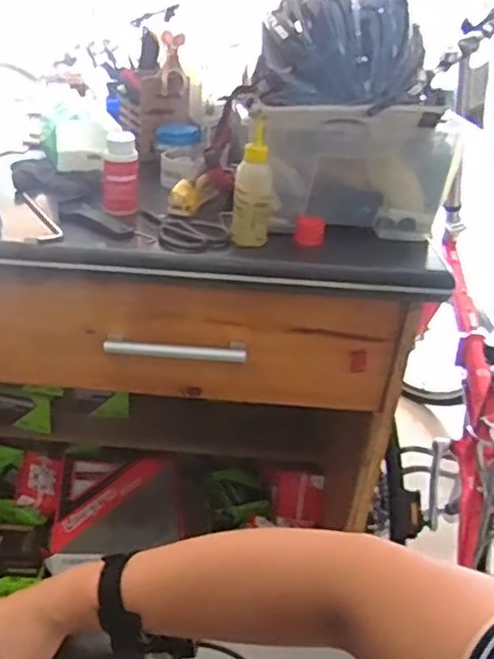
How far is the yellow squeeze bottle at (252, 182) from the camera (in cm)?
76.4
